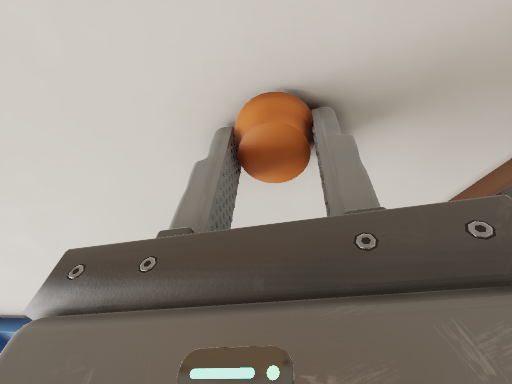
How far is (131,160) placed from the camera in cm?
17.1

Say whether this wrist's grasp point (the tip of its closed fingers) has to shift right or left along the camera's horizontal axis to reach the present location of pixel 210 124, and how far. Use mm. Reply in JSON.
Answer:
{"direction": "left", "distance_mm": 34}

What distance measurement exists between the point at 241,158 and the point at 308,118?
0.037 metres

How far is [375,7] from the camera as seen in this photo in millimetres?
113

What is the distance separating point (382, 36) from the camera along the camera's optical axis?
120mm

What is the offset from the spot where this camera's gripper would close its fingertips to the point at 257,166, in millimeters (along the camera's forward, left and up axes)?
(-14, 9, -18)

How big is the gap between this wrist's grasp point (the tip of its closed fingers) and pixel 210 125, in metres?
0.035

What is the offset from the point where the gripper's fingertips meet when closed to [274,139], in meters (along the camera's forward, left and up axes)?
(-0.024, 0.002, -0.007)

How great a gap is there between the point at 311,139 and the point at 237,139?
3.7 centimetres

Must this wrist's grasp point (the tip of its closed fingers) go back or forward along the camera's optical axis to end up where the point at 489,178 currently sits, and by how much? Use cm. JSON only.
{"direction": "forward", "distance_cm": 2.0}

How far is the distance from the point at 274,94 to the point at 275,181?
1.65 inches

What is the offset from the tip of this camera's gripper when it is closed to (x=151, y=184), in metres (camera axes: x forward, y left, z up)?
(0.033, 0.077, -0.025)

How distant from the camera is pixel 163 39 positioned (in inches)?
4.95

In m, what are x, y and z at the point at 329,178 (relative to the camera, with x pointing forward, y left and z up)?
(0.096, -0.025, 0.005)

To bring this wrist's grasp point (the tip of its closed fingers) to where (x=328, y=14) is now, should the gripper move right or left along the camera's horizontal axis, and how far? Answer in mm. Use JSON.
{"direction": "right", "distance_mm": 20}

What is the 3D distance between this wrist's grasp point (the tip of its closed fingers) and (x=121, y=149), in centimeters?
9.0

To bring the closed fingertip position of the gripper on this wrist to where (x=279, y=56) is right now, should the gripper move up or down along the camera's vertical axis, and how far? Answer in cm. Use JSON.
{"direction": "up", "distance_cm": 3.1}

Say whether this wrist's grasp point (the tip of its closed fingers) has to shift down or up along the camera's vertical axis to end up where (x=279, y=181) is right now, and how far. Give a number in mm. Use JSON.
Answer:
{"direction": "down", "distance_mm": 25}

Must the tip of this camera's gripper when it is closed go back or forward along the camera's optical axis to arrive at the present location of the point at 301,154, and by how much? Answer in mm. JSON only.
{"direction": "back", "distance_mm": 19}

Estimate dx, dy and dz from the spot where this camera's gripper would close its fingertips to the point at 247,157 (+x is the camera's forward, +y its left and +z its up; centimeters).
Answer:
(-1.7, 1.4, -1.4)
